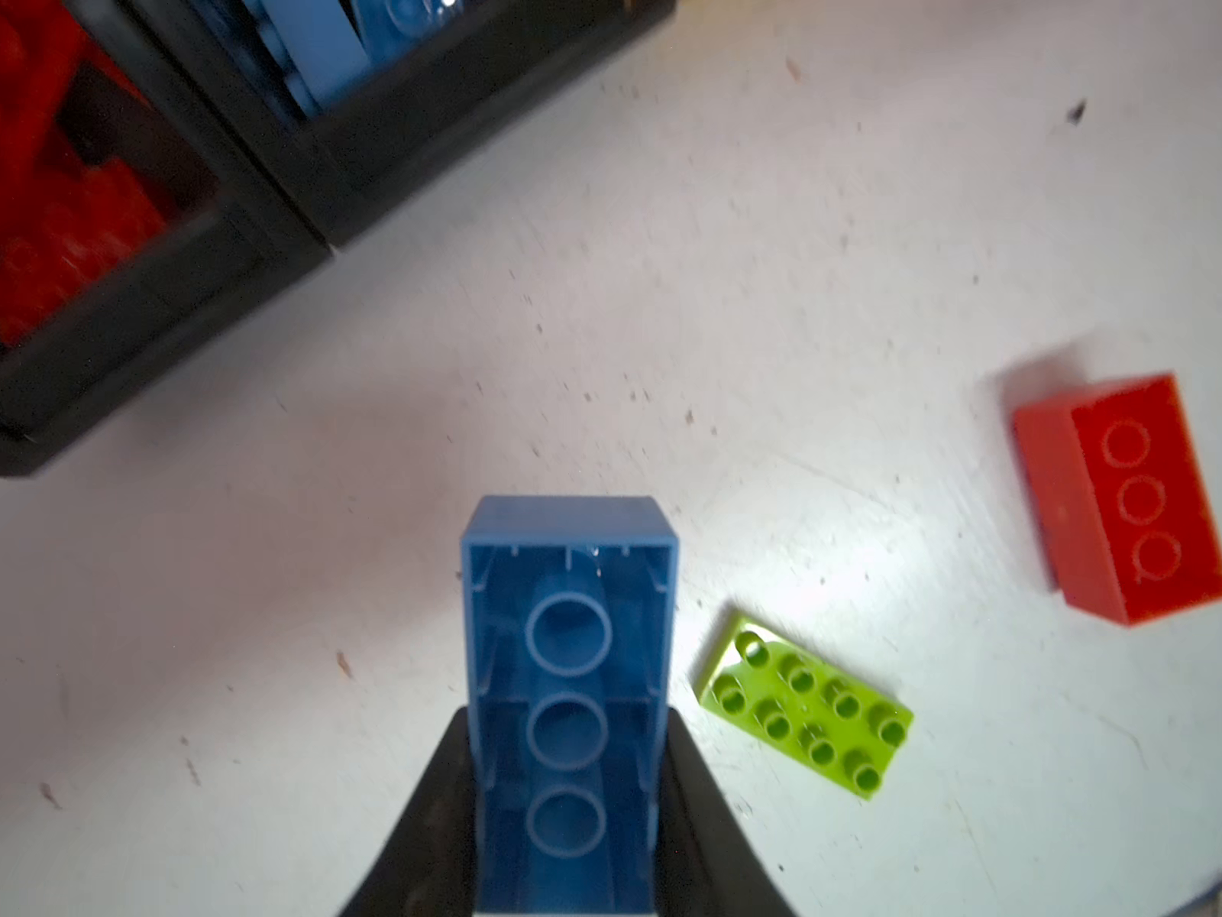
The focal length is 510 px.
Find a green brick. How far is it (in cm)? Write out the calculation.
Pixel: (767, 685)
Edge pixels: (712, 654), (892, 757)
Span in pixels = √((892 − 712)² + (757 − 654)²) = 207 px
True span ≈ 6.4 cm
Depth = focal length × true span / span in pixels = 510 × 6.4 / 207 = 15.8 cm
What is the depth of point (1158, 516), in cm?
15.0
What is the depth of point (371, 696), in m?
0.184
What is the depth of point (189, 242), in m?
0.138
